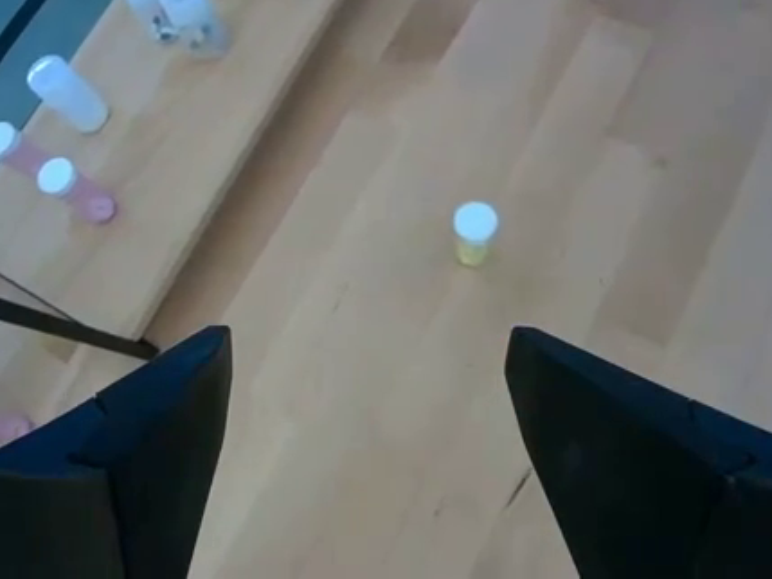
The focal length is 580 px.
Measured left/right from the fingertips, the small whitish medicine bottle seen at (475, 218) sits 0.09 m right.
The along-axis distance from the fingertips to the white-topped bottle seen at (63, 90) works out to 0.36 m.
To face the white-topped bottle seen at (63, 90) head-on, the arm should shift in its camera frame up.
Aligning the TCP with the white-topped bottle seen at (63, 90) requires a shift to the left.
The approach depth from the fingertips to the small whitish medicine bottle seen at (475, 218) is about 0.26 m.
